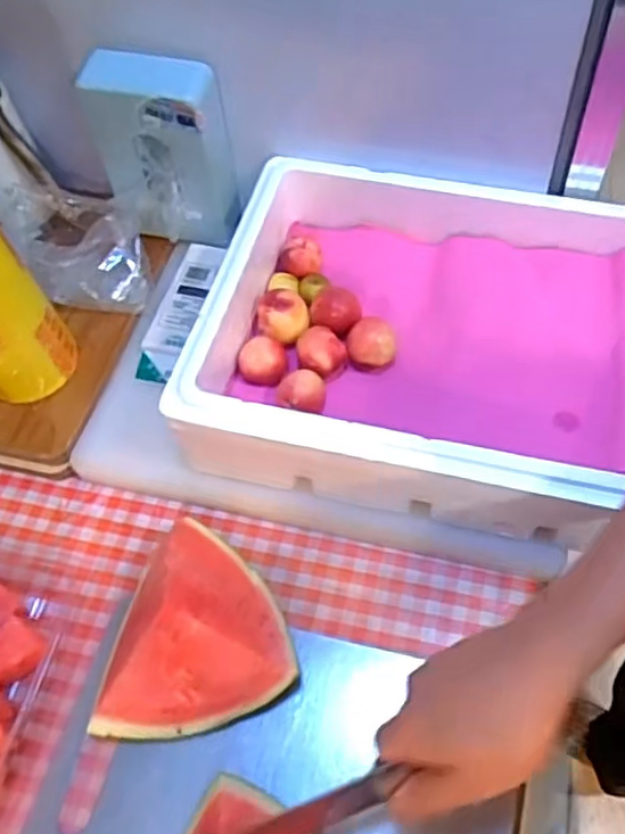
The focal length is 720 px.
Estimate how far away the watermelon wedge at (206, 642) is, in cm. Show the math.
Edges: (186, 516), (186, 737)
Actual span ≈ 16.4 cm
Apparent span = 737 − 516 = 221 px
Depth = focal length × actual span ÷ apparent span = 720 × 16.4 ÷ 221 = 53.4 cm
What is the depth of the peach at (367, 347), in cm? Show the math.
Edges: (370, 316), (370, 371)
Actual span ≈ 5.0 cm
Apparent span = 371 − 316 = 55 px
Depth = focal length × actual span ÷ apparent span = 720 × 5.0 ÷ 55 = 65.5 cm
